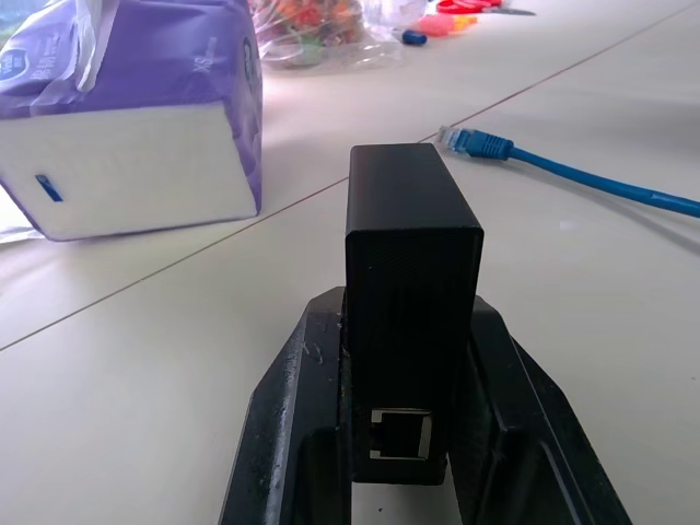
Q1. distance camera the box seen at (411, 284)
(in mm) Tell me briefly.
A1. Estimated at 65 millimetres.

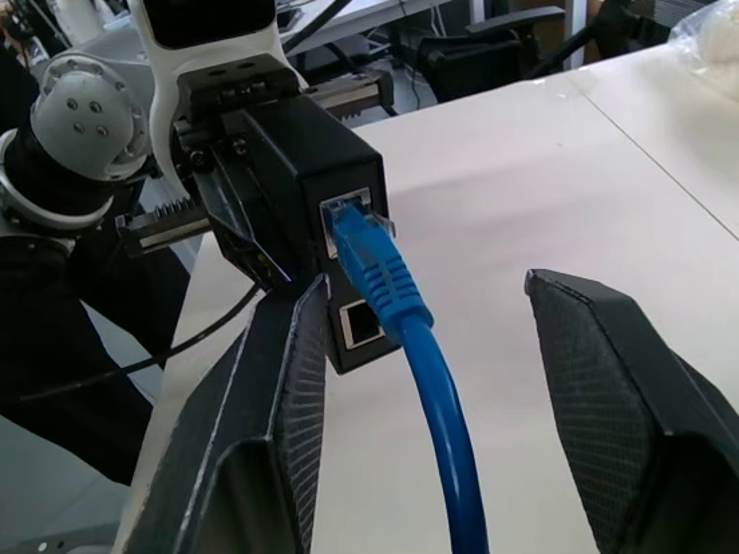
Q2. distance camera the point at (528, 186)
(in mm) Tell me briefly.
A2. Estimated at 436 millimetres.

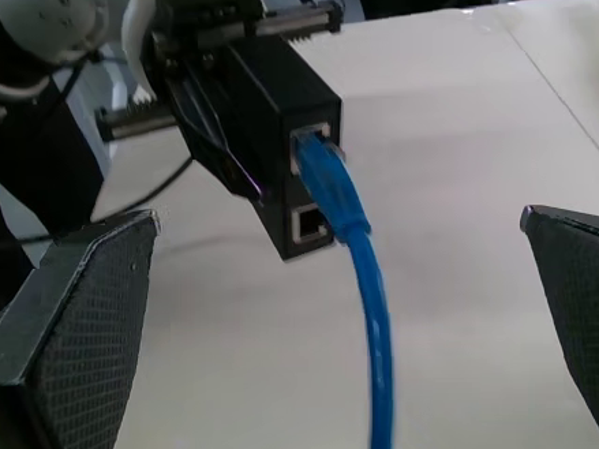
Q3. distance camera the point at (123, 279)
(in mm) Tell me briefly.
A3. Estimated at 83 millimetres.

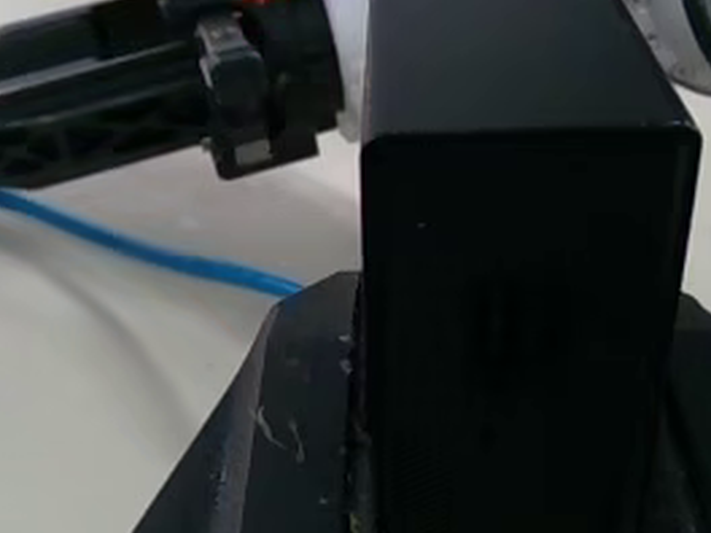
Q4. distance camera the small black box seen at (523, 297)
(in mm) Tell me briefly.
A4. Estimated at 69 millimetres.

